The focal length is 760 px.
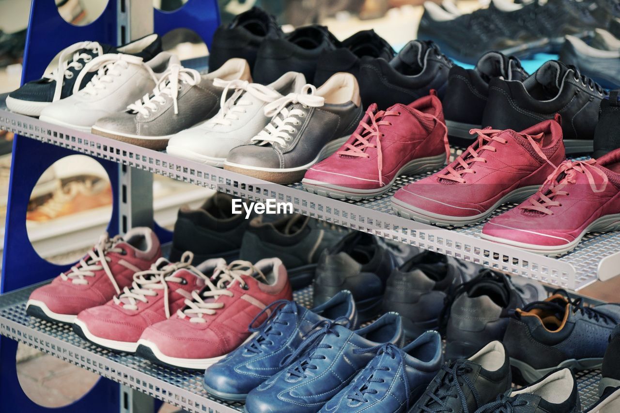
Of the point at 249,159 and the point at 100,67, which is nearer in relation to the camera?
the point at 249,159

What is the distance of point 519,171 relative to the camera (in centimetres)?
135

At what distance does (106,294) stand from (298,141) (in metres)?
0.72

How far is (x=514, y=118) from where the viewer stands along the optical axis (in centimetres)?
151

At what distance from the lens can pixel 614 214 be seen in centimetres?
129

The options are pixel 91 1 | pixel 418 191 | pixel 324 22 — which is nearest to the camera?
pixel 418 191

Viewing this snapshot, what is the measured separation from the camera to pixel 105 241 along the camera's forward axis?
196cm

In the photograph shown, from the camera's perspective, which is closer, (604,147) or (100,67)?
(604,147)

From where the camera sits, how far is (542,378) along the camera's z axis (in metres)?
1.43

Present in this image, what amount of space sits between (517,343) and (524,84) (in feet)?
1.79

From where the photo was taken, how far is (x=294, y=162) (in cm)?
149

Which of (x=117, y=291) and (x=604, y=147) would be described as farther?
(x=117, y=291)

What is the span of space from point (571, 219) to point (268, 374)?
27.0 inches

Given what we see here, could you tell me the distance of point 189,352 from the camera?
5.34 ft

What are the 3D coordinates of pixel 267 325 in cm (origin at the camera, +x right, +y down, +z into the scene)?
(-9, 26, 165)

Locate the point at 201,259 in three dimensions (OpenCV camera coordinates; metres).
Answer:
(-0.31, 0.15, 2.18)

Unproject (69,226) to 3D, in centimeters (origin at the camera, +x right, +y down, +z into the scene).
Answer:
(-99, 8, 313)

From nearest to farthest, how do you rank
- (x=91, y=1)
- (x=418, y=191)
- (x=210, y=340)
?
(x=418, y=191)
(x=210, y=340)
(x=91, y=1)

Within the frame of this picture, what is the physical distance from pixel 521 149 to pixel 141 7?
3.99 ft

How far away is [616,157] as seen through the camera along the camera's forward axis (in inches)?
53.2

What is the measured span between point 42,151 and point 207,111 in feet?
2.02

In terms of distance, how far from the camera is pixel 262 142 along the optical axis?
151 centimetres

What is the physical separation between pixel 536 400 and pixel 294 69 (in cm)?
95
